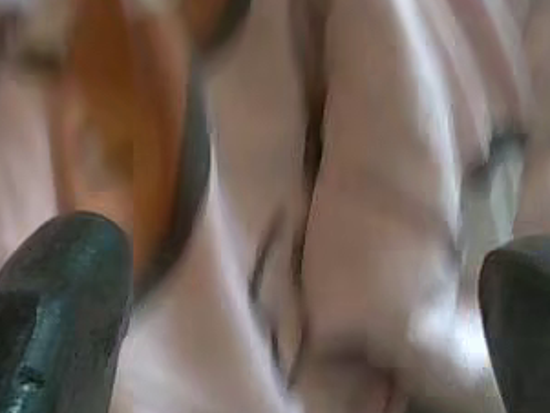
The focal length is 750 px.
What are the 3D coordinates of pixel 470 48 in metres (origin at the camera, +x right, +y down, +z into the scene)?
(0.065, -0.053, 0.247)

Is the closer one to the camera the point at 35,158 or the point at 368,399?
the point at 35,158

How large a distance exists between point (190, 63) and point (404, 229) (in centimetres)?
8.0

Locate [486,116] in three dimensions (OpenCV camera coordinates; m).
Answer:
(0.072, -0.031, 0.252)

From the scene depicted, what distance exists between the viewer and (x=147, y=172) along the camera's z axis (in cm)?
20.0

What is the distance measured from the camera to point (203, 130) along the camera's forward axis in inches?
8.07

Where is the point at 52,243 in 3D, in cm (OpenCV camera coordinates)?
(-2.7, 0.5, 8.9)

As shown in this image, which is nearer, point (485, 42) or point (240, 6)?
point (240, 6)

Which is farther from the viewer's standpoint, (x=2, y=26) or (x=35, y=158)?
(x=2, y=26)

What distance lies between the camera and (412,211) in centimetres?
22.1

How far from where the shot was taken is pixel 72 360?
69 millimetres

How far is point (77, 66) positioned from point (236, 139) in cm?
5.2

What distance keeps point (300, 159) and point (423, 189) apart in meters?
0.038

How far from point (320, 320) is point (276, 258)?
24 millimetres

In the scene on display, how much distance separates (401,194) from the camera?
220 mm

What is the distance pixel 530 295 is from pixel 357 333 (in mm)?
139

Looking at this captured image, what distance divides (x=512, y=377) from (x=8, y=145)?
16.0cm

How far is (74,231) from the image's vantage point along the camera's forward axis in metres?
0.094

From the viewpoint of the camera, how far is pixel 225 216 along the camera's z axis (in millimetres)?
206

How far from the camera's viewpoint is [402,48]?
216mm

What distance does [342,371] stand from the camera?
0.228 m
